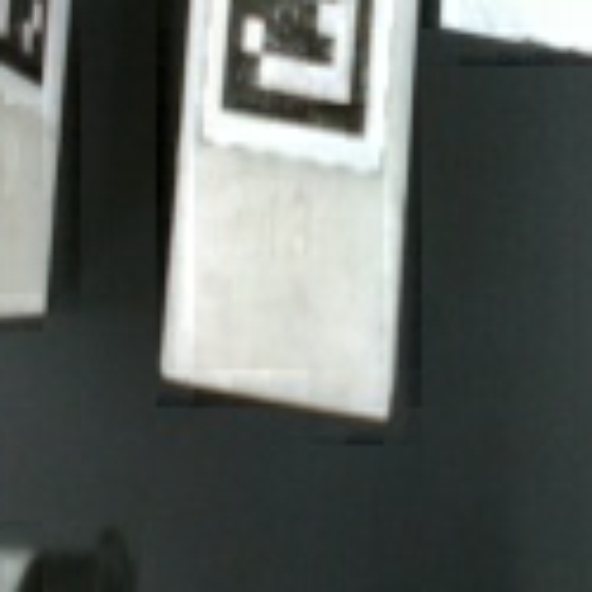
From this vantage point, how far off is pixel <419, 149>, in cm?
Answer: Maybe 12.8cm.
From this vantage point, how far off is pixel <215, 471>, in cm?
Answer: Maybe 13.4cm.
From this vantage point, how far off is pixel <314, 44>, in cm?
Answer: Maybe 10.1cm.
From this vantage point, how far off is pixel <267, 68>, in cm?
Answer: Maybe 10.2cm.
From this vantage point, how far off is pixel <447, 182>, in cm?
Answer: Maybe 12.8cm.
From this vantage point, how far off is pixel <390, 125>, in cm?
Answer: Maybe 10.0cm.
